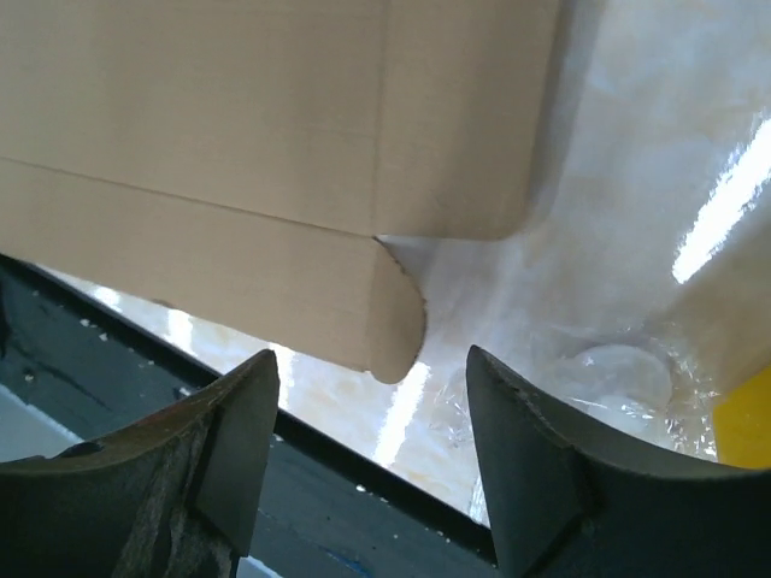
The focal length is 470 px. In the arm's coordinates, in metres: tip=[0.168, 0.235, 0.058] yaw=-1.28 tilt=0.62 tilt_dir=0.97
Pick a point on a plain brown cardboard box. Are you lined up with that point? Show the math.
Plain brown cardboard box: pixel (210, 157)
Spot straight below the gripper: (425, 300)
Offset right in the picture ≈ -0.101 m
Offset up in the picture ≈ 0.050 m
Picture right, in the arm's axes = (cos(yaw), sin(yaw)) = (cos(-1.28), sin(-1.28)) = (0.287, -0.958)
Picture up, in the arm's axes = (-sin(yaw), cos(yaw)) = (0.958, 0.287)
Move = offset right × picture right + offset up × picture up = -0.101 × (0.287, -0.958) + 0.050 × (0.958, 0.287) = (0.019, 0.111) m
Goal = tip + move = (0.168, 0.235) + (0.019, 0.111) = (0.187, 0.346) m
Length of the move = √(0.019² + 0.111²) = 0.113 m
Lined up (within 0.02 m)? 0.113 ≥ 0.02, so no
